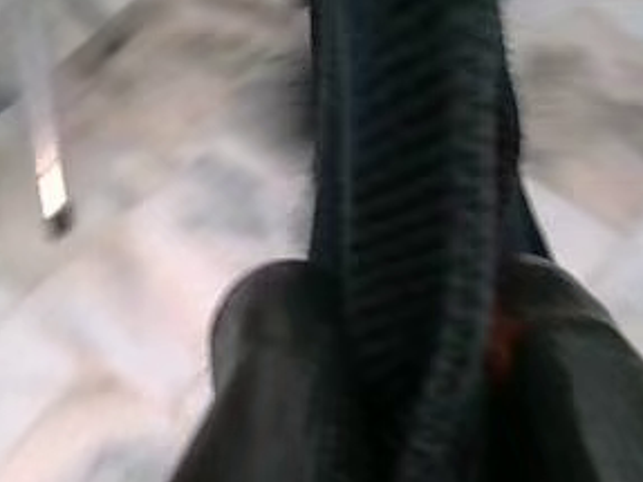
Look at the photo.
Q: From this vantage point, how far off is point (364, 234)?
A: I'd say 67 mm.
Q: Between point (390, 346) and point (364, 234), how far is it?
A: Around 8 mm, point to point.
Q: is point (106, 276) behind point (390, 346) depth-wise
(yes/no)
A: Yes.
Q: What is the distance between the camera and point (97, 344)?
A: 1015 mm or so.
